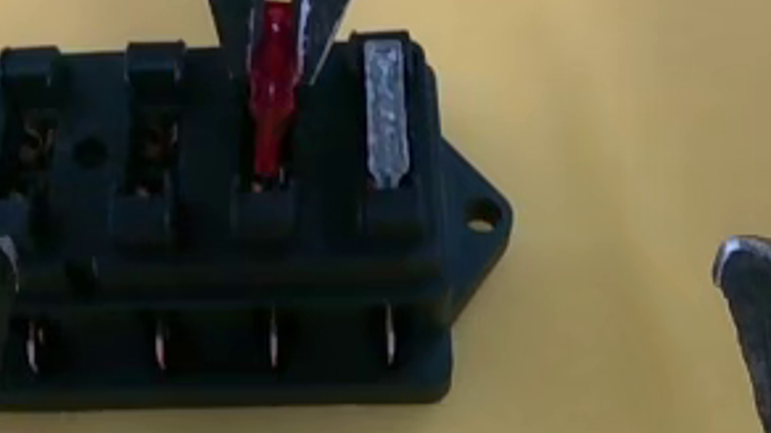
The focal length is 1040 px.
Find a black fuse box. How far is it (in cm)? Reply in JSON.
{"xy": [99, 220], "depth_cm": 12.9}
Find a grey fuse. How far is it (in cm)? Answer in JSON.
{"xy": [389, 109], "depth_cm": 12.9}
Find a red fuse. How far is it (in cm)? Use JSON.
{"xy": [273, 77], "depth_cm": 12.0}
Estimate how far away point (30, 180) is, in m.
0.135
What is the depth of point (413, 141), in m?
0.128
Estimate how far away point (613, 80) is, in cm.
16.4
